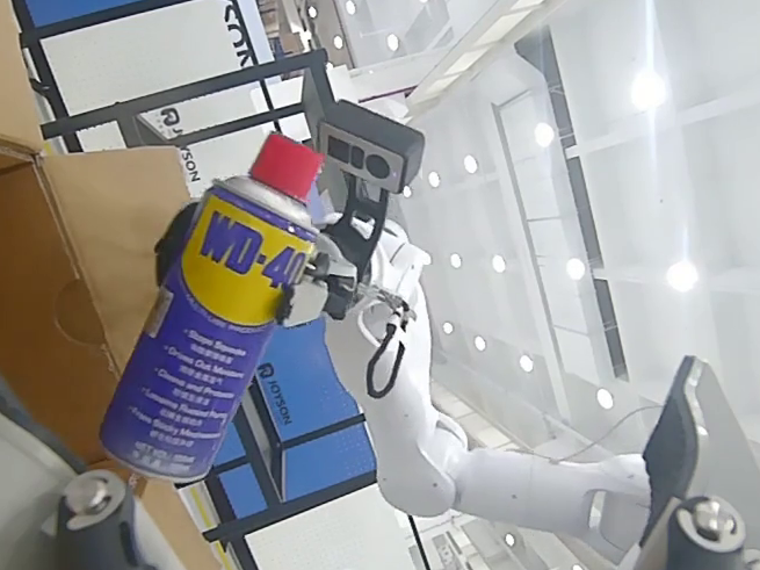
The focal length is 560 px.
Physically, the can is about nineteen centimetres in length.
To grasp the can, the gripper must open about six centimetres.
